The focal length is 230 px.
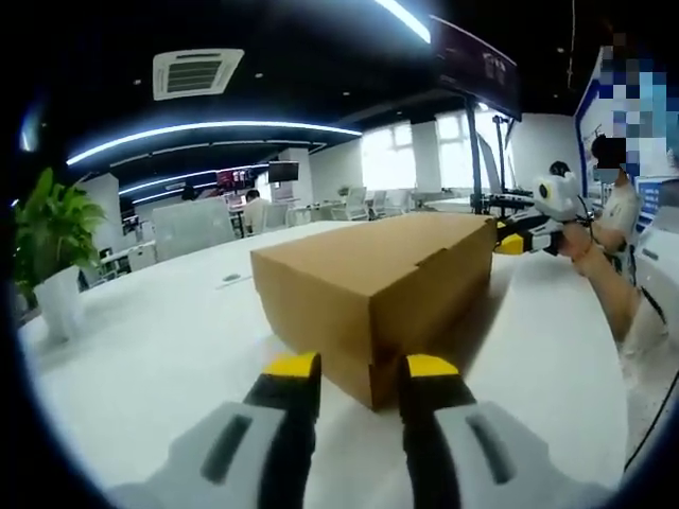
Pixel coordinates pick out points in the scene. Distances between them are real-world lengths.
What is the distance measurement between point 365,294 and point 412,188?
5.11m

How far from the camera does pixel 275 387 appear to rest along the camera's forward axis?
0.241 ft

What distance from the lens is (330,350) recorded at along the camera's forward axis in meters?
0.13

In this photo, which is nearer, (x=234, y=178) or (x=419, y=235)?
(x=419, y=235)

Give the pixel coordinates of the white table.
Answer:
(150, 361)

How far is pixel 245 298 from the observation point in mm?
309

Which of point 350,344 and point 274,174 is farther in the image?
point 274,174

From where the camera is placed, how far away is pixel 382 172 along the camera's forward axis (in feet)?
16.72

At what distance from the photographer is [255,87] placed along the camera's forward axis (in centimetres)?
217.1

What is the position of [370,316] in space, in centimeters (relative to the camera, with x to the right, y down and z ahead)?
(0.7, 2.6, 9.7)

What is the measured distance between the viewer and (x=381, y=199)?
14.652ft

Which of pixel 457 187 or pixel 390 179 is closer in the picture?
pixel 457 187

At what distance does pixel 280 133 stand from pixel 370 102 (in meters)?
2.17

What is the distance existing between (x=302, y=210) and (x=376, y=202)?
150.4 centimetres

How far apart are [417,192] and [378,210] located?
3.650ft

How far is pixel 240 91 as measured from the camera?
2132mm

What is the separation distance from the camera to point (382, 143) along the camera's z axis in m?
4.88

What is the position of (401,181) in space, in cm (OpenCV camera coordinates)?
(106.1, -175.2, 489.1)
